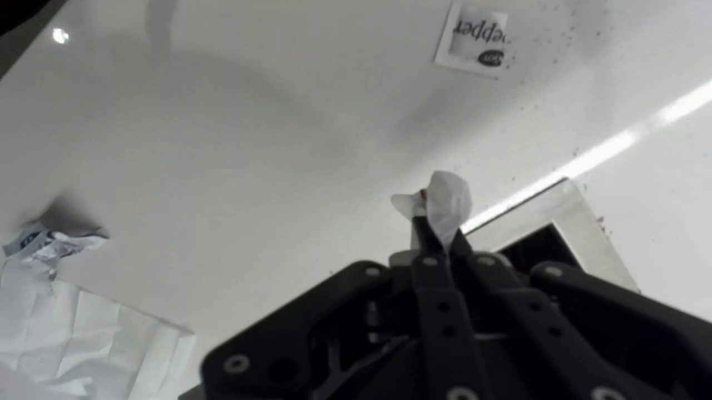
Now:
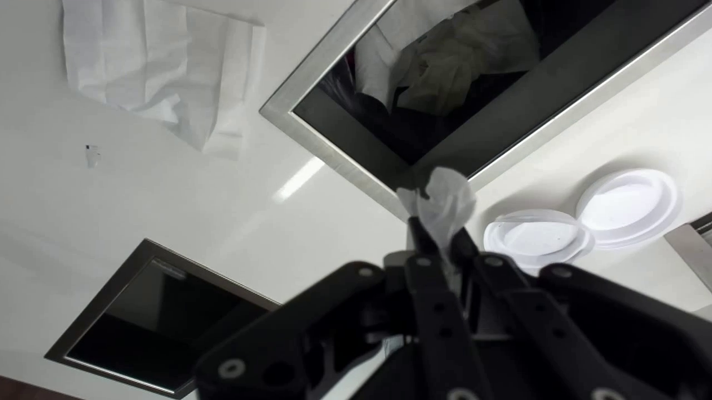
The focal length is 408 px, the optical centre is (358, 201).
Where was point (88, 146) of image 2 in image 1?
out of view
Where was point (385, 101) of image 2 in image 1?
hidden
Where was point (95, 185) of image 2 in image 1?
out of view
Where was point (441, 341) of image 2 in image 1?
on the gripper
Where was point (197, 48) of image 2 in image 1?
[123, 339]
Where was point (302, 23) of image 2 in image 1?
hidden
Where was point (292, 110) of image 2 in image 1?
out of view
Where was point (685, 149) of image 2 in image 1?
out of view
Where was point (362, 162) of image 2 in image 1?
out of view
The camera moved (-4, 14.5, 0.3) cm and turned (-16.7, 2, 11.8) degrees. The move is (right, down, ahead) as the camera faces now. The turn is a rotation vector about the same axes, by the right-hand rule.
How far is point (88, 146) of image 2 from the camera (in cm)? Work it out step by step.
Same point in image 1: out of view, so can't triangulate
Estimated depth ~ 32.9 cm
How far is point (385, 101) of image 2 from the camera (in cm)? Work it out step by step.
Same point in image 1: hidden, so can't triangulate
Estimated depth ~ 48.0 cm
